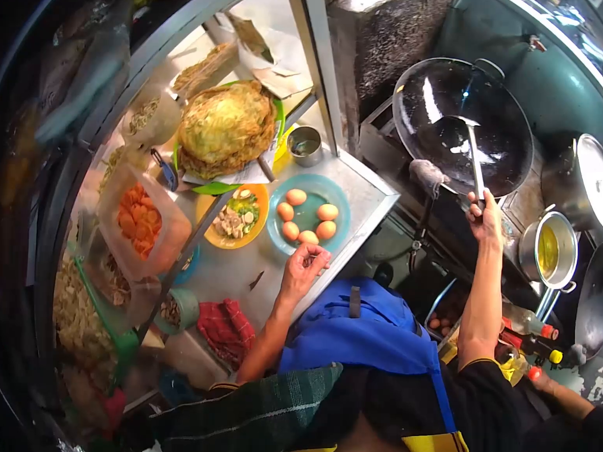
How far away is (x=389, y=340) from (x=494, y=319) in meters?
0.222

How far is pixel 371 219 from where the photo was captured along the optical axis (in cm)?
60.8

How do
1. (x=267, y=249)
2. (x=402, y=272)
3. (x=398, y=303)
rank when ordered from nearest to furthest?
(x=398, y=303) < (x=267, y=249) < (x=402, y=272)

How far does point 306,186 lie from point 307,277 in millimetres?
275

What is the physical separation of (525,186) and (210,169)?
880 millimetres

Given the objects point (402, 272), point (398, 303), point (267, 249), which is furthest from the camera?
point (402, 272)

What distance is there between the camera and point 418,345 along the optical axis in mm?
270

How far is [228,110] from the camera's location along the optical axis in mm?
308

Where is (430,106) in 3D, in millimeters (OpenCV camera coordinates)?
(350, -342, 540)

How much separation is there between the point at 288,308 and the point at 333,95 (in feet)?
1.304

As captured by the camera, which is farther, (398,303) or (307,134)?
(307,134)

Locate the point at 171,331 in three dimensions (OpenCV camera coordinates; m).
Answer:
(-0.432, 0.333, 0.638)

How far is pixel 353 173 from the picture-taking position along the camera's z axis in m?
0.635

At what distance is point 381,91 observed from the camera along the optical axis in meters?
0.639

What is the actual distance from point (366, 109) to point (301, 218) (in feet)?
1.304

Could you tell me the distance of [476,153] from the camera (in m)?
0.478

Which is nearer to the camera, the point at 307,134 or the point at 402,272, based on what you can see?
the point at 307,134

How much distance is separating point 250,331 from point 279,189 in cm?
40.5

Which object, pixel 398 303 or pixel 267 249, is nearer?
pixel 398 303

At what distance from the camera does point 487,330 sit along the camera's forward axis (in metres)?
0.298

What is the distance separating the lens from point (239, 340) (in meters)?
0.619

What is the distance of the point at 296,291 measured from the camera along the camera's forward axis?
1.469 feet

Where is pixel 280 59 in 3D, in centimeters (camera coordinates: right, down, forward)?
(-5.1, -32.5, 38.8)
